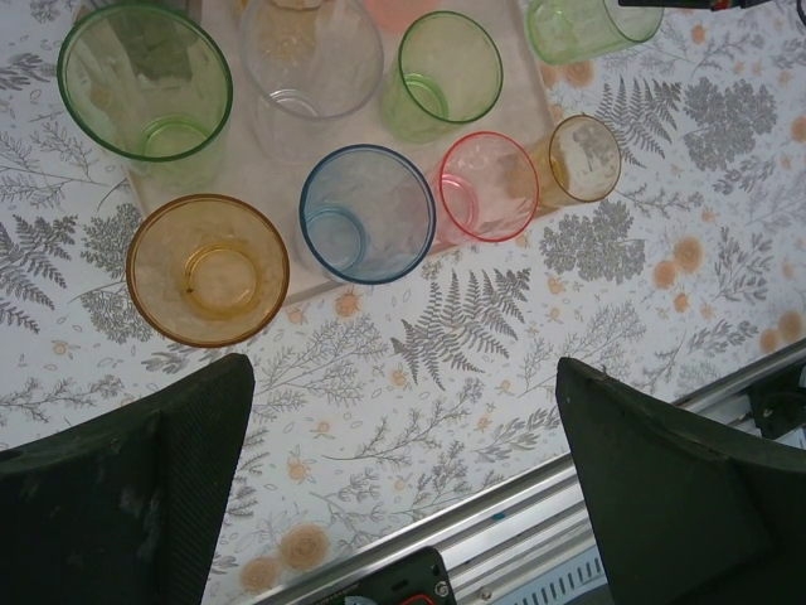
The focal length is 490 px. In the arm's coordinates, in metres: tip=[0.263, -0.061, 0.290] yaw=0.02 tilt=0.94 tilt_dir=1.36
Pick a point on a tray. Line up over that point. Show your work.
Tray: pixel (267, 183)
Where the gripper would land: (307, 337)
Offset right in the image ~ -0.034 m
Offset up in the image ~ 0.128 m
Image right, in the arm's axes = (cos(yaw), sin(yaw)) = (cos(0.02), sin(0.02)) = (1.000, 0.020)
Image up, in the arm's axes = (-sin(yaw), cos(yaw)) = (-0.020, 1.000)
Move = offset right * image right + offset up * image up = -0.034 * (1.000, 0.020) + 0.128 * (-0.020, 1.000) = (-0.037, 0.127) m
Goal = tip + move = (0.263, -0.061) + (-0.037, 0.127) = (0.226, 0.066) m
Distance to move = sqrt((-0.037)**2 + 0.127**2) = 0.132 m
Lined up before the move (within 0.02 m)? 0.132 >= 0.02, so no
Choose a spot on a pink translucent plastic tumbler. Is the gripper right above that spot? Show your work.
Pink translucent plastic tumbler: pixel (485, 188)
Where the gripper would land: (307, 337)
Offset right in the image ~ 0.153 m
Offset up in the image ~ 0.132 m
Image right, in the arm's axes = (cos(yaw), sin(yaw)) = (cos(0.02), sin(0.02)) = (1.000, 0.020)
Image up, in the arm's axes = (-sin(yaw), cos(yaw)) = (-0.020, 1.000)
Move = offset right * image right + offset up * image up = 0.153 * (1.000, 0.020) + 0.132 * (-0.020, 1.000) = (0.150, 0.135) m
Goal = tip + move = (0.263, -0.061) + (0.150, 0.135) = (0.413, 0.074) m
Distance to move = sqrt(0.150**2 + 0.135**2) = 0.202 m
Lined up (within 0.02 m)? 0.202 >= 0.02, so no
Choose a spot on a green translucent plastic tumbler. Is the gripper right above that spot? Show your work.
Green translucent plastic tumbler: pixel (443, 82)
Where the gripper would land: (307, 337)
Offset right in the image ~ 0.118 m
Offset up in the image ~ 0.228 m
Image right, in the arm's axes = (cos(yaw), sin(yaw)) = (cos(0.02), sin(0.02)) = (1.000, 0.020)
Image up, in the arm's axes = (-sin(yaw), cos(yaw)) = (-0.020, 1.000)
Move = offset right * image right + offset up * image up = 0.118 * (1.000, 0.020) + 0.228 * (-0.020, 1.000) = (0.113, 0.230) m
Goal = tip + move = (0.263, -0.061) + (0.113, 0.230) = (0.376, 0.169) m
Distance to move = sqrt(0.113**2 + 0.230**2) = 0.256 m
Lined up (within 0.02 m)? 0.256 >= 0.02, so no
